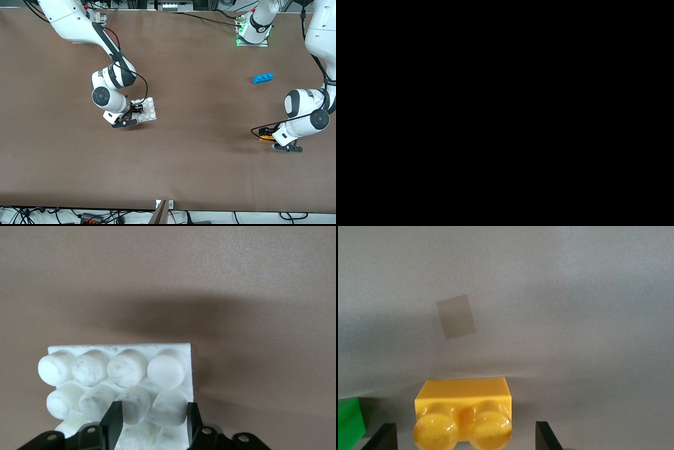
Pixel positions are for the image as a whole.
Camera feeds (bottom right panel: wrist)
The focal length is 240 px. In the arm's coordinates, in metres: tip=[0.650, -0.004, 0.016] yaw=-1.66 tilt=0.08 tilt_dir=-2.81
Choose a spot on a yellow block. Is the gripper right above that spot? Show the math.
Yellow block: at (463, 415)
Going straight down, the gripper lands at: (467, 427)
Gap right in the picture ≈ -0.001 m
Gap up in the picture ≈ 0.015 m
Picture right, in the arm's axes = (cos(yaw), sin(yaw)) = (cos(-1.66), sin(-1.66)) = (-0.089, -0.996)
Picture up, in the arm's axes = (-sin(yaw), cos(yaw)) = (0.996, -0.089)
Move = gap right × picture right + gap up × picture up = -0.001 × (-0.089, -0.996) + 0.015 × (0.996, -0.089) = (0.015, 0.000) m
New position = tip + move = (0.650, -0.004) + (0.015, 0.000) = (0.665, -0.004) m
Distance to move = √(0.015² + 0.000²) = 0.015 m
Lined up (within 0.02 m)? 0.015 < 0.02, so yes
